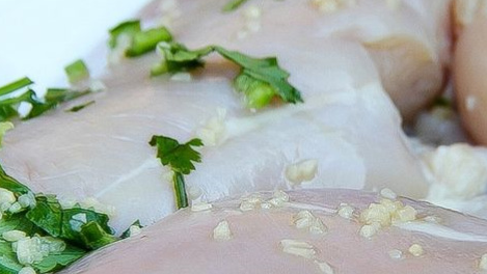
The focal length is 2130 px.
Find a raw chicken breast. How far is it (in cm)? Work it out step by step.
Position in the image: (325, 3)
Endpoints: (153, 0), (448, 18)
Size in the image = √((448 - 153)² + (18 - 0)²) = 296 px
Real size ≈ 7.7 cm
Distance = focal length × real size / size in the image = 2130 × 7.7 / 296 = 55.4 cm
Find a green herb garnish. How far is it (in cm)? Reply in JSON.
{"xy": [19, 227], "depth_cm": 47.0}
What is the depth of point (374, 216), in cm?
46.9
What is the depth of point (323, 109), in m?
0.515
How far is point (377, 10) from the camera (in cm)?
54.5
